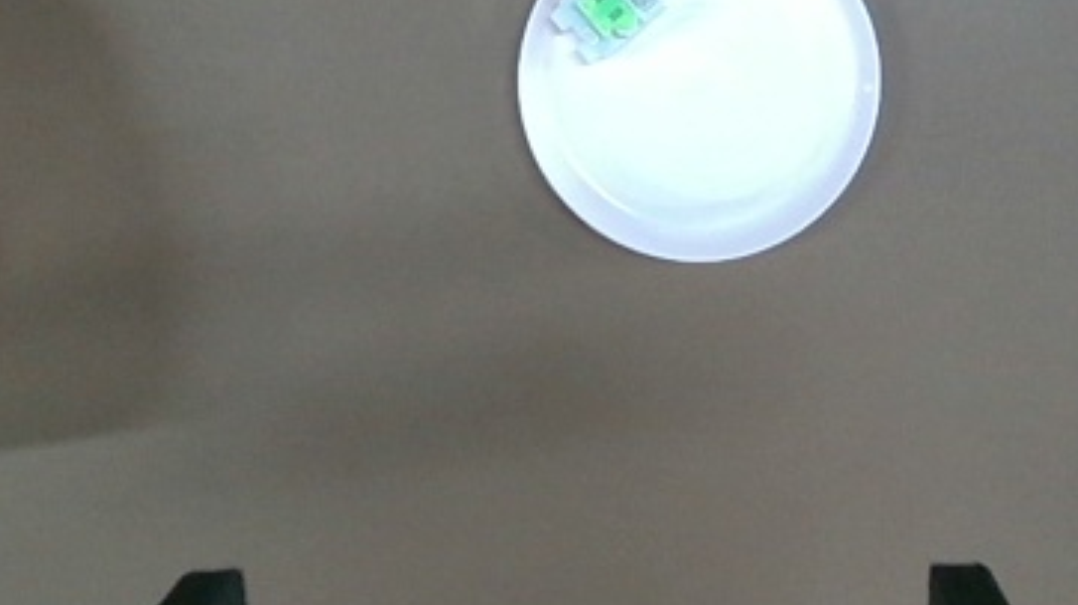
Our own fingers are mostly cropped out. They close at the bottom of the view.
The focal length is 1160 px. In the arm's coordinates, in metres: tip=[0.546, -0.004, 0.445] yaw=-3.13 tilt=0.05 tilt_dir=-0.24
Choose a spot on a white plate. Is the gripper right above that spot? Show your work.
White plate: pixel (701, 144)
Where the gripper would land: (679, 191)
Gap right in the picture ≈ 0.012 m
Gap up in the picture ≈ 0.025 m
Picture right, in the arm's axes = (cos(yaw), sin(yaw)) = (cos(-3.13), sin(-3.13)) = (-1.000, -0.012)
Picture up, in the arm's axes = (-sin(yaw), cos(yaw)) = (0.012, -1.000)
Move = gap right · picture right + gap up · picture up = 0.012 · (-1.000, -0.012) + 0.025 · (0.012, -1.000) = (-0.012, -0.025) m
Goal = tip + move = (0.546, -0.004) + (-0.012, -0.025) = (0.534, -0.029) m
Length of the move = √((-0.012)² + (-0.025)²) = 0.028 m
Lined up (within 0.02 m)? 0.028 ≥ 0.02, so no
